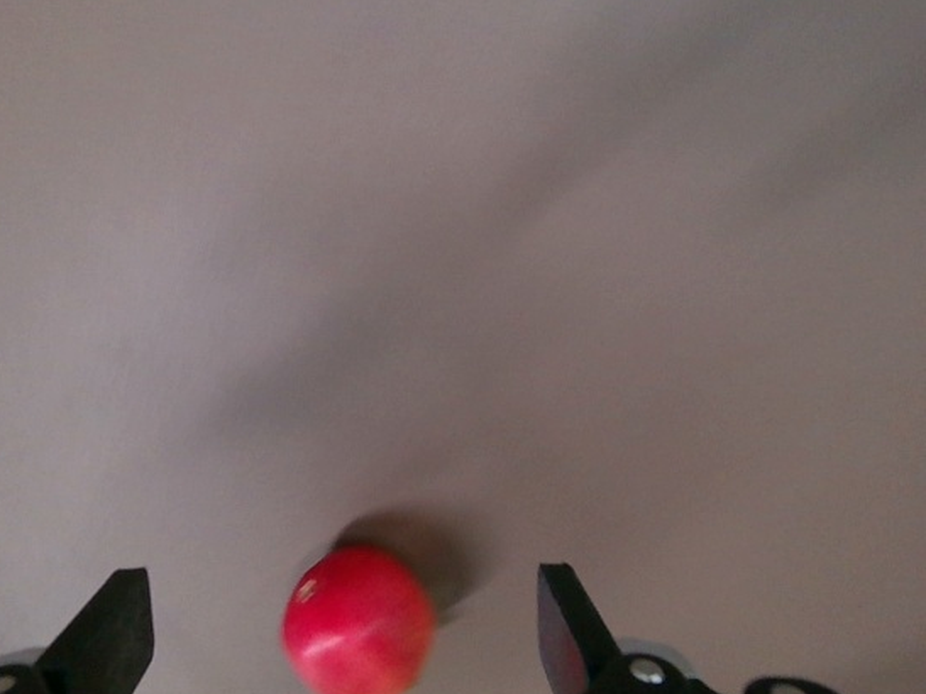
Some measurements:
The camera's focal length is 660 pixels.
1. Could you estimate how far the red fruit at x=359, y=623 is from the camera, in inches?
12.2 in, roughly.
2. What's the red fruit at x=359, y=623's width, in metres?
0.073 m
